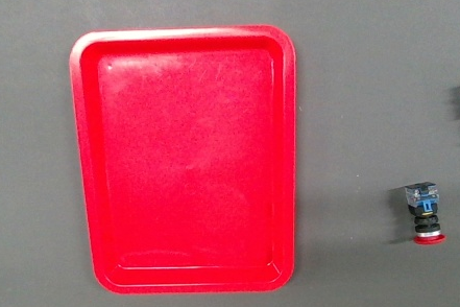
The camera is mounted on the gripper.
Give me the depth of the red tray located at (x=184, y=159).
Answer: Roughly 20.7 inches
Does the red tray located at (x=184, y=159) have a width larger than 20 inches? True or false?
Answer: False
